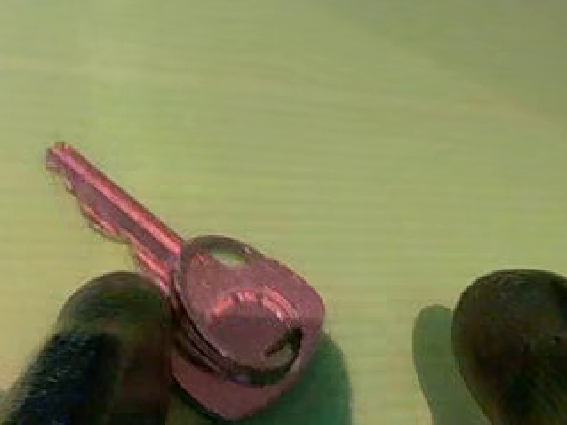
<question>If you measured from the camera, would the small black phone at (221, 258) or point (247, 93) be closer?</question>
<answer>No small black phone visible.</answer>
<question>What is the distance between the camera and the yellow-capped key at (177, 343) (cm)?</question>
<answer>Yellow-capped key not visible.</answer>
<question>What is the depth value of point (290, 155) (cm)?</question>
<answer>Around 14.3 cm.</answer>
